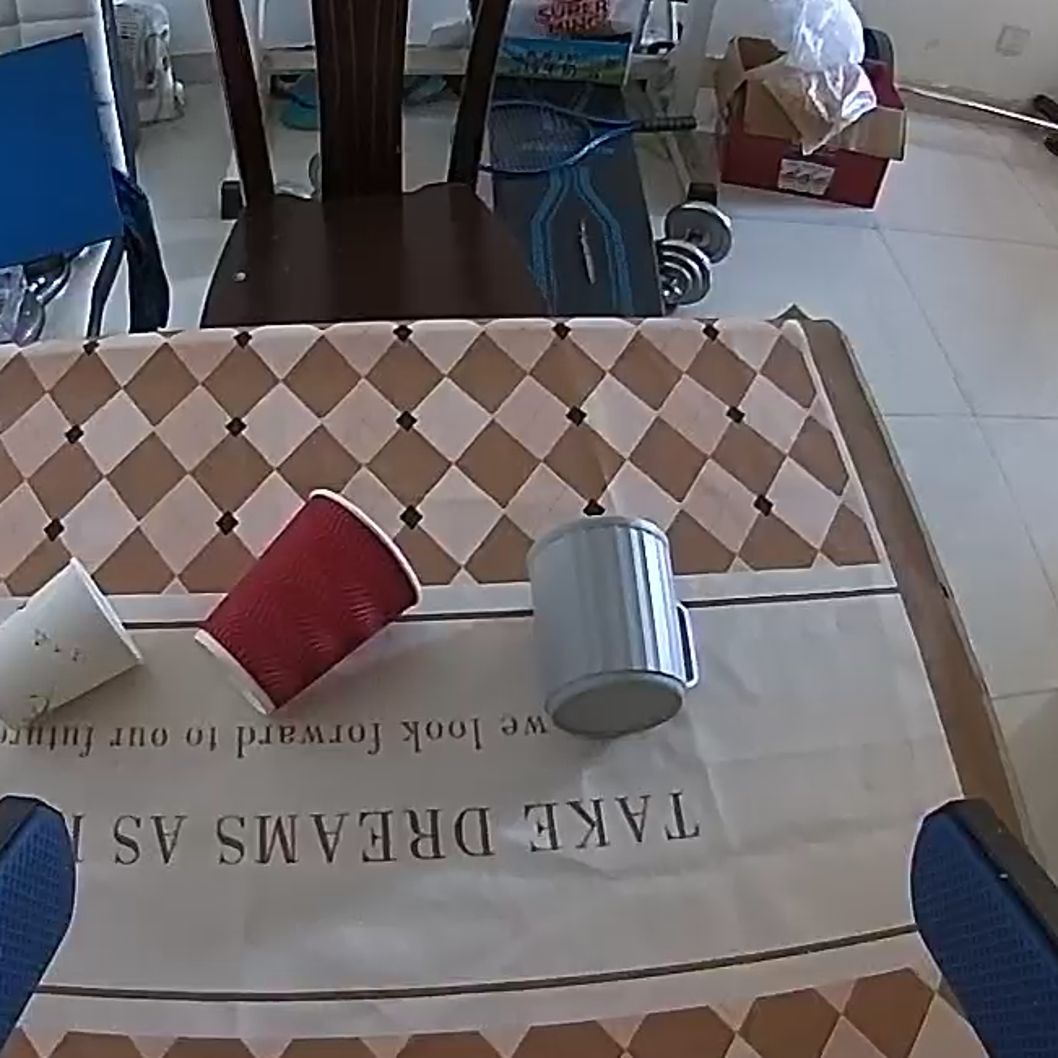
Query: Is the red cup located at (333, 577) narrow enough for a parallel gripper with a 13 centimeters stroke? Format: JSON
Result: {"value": true}
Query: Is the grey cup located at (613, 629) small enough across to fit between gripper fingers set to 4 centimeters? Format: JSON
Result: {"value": false}
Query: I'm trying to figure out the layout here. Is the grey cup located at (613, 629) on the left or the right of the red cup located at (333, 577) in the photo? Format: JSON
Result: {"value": "right"}
